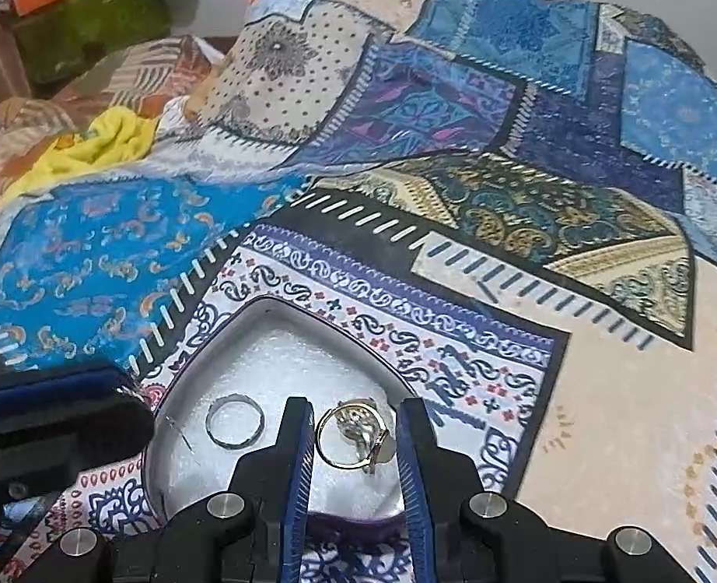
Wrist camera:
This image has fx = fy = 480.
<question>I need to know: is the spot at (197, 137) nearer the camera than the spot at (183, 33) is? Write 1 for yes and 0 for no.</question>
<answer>1</answer>
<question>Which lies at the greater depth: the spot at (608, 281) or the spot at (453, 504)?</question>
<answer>The spot at (608, 281)</answer>
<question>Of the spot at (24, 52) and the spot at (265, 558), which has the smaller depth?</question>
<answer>The spot at (265, 558)</answer>
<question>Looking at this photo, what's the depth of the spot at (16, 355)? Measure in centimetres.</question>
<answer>20.8 cm</answer>
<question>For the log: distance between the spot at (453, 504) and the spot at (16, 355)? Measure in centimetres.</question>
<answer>23.7 cm</answer>
